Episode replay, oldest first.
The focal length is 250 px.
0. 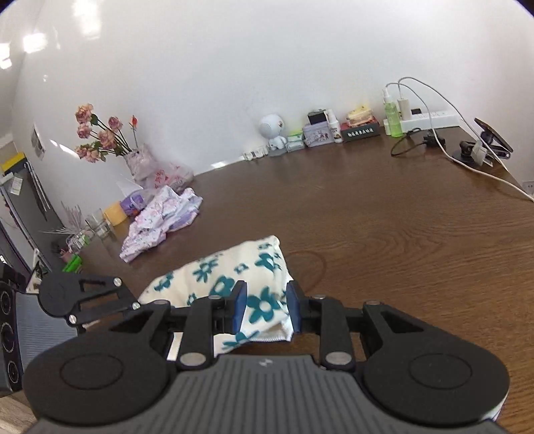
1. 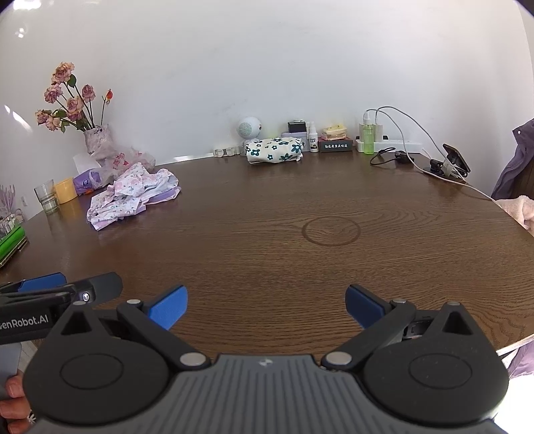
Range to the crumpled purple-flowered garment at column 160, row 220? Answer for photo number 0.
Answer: The depth is 22.0 inches.
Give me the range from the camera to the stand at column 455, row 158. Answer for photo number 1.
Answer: Roughly 17.8 inches from the viewpoint.
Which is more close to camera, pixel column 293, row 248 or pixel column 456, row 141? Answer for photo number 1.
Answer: Pixel column 293, row 248 is nearer.
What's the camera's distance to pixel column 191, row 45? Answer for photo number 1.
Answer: Depth: 27.7 inches.
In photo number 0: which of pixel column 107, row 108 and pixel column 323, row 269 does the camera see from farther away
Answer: Pixel column 107, row 108 is the farther one.
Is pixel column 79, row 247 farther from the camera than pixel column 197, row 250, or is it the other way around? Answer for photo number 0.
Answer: My answer is pixel column 79, row 247.
